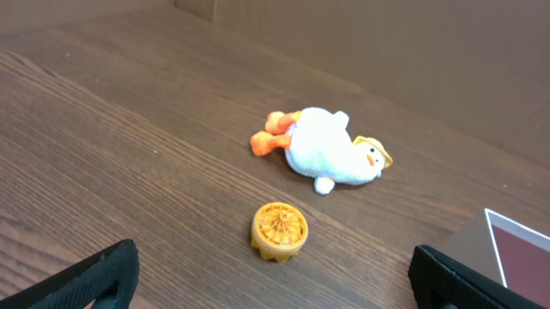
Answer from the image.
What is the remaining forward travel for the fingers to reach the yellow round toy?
12.7cm
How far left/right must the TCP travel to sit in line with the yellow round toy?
right 0.4cm
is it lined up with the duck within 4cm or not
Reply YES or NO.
NO
